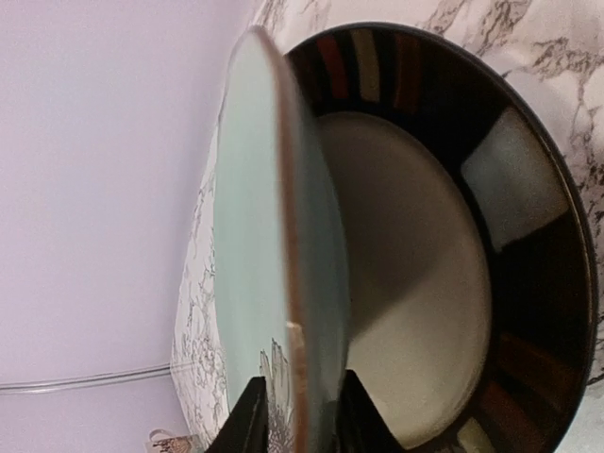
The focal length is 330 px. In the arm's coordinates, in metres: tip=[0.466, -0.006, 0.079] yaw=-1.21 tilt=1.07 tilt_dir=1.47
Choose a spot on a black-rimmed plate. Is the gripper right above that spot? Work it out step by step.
Black-rimmed plate: at (415, 283)
Spot straight below the gripper: (397, 351)
Error right in the image: about 0.008 m
Error up in the image: about 0.029 m
Image right, in the arm's axes = (cos(yaw), sin(yaw)) = (cos(-1.21), sin(-1.21)) = (0.353, -0.936)
Image up, in the arm's axes = (-sin(yaw), cos(yaw)) = (0.936, 0.353)
Move = error right * image right + error up * image up = 0.008 * (0.353, -0.936) + 0.029 * (0.936, 0.353) = (0.030, 0.003) m
Target = tip + move = (0.466, -0.006) + (0.030, 0.003) = (0.496, -0.003) m
Distance to move = sqrt(0.030^2 + 0.003^2) = 0.030 m
Lined up (within 0.02 m)? 0.030 >= 0.02, so no
